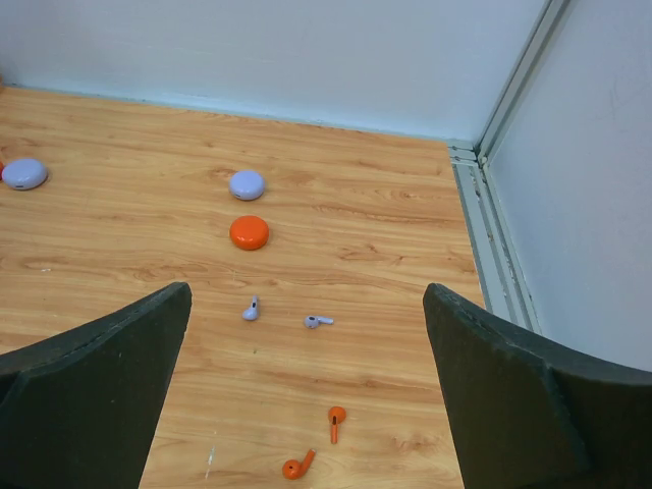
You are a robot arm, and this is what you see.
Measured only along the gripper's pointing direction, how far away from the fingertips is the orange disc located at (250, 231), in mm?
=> Something like 249 millimetres.
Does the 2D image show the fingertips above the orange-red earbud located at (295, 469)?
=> Yes.
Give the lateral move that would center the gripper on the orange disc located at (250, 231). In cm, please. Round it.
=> 8 centimetres to the left to line up with the orange disc located at (250, 231).
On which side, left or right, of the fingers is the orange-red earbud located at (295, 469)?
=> Confirmed: left.
